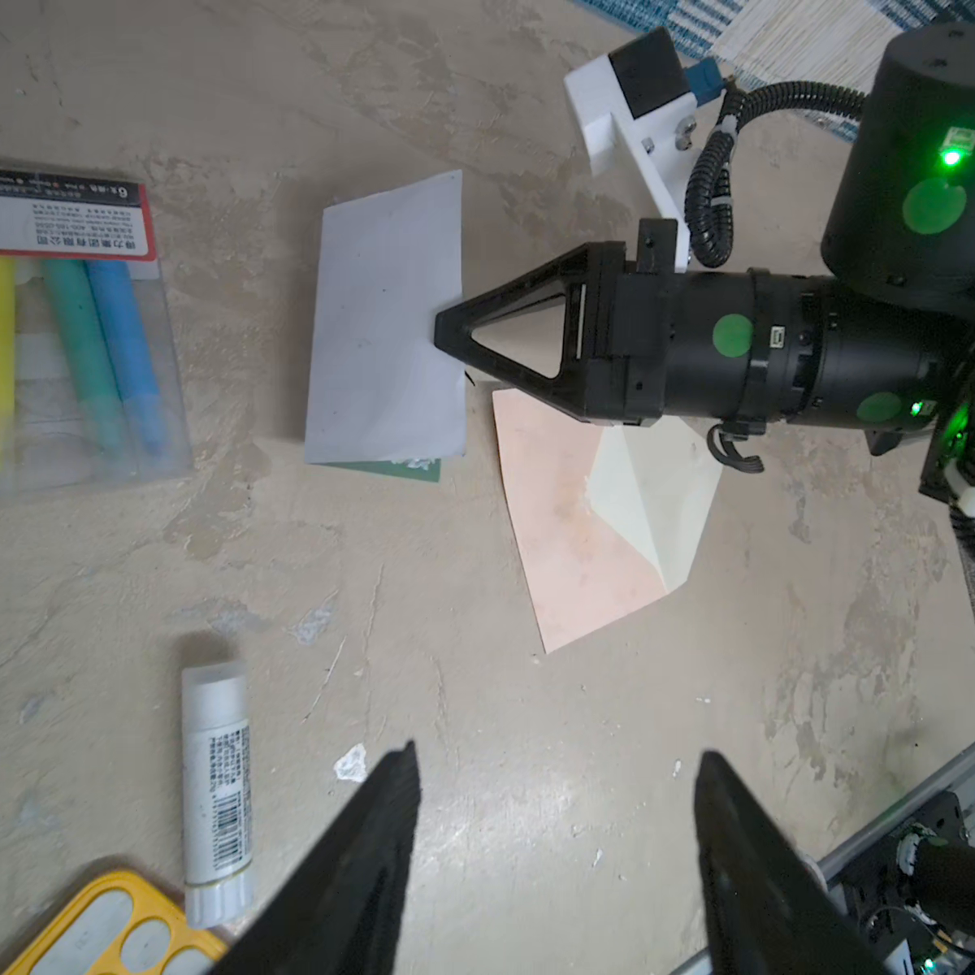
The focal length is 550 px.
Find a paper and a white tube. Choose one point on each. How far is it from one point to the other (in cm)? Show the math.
Paper: at (386, 387), depth ≈ 25.6 cm
White tube: at (218, 807), depth ≈ 22.7 cm
Difference across the image ≈ 17.8 cm
Depth difference = 25.6 − 22.7 = 2.9 cm
Straight-line distance = √(difference across the image² + depth difference²) = √(17.8² + 2.9²) = 18.0 cm
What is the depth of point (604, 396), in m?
0.20
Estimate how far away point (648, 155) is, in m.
0.23
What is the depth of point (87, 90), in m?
0.27
